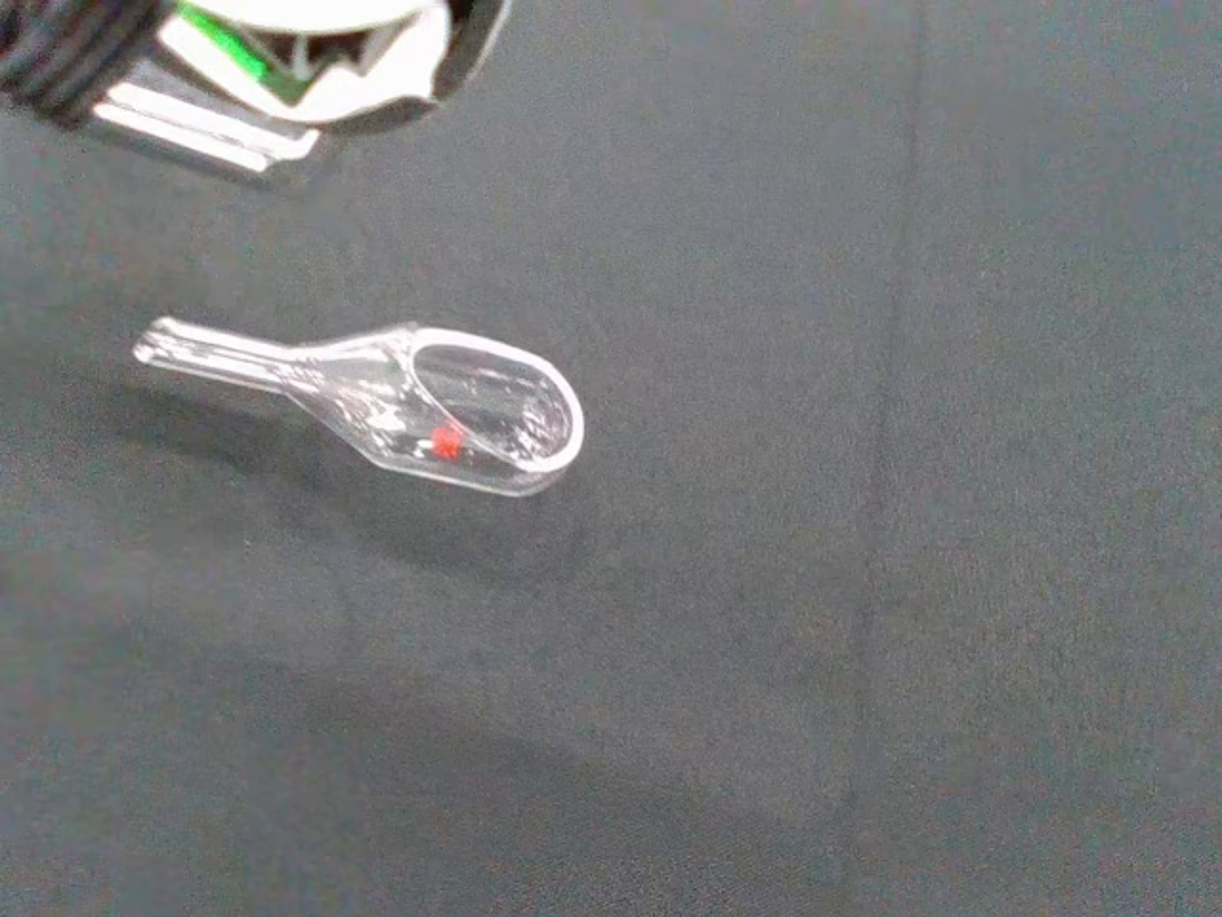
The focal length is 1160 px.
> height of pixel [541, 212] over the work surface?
roughly 0 millimeters
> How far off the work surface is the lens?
roughly 251 millimeters
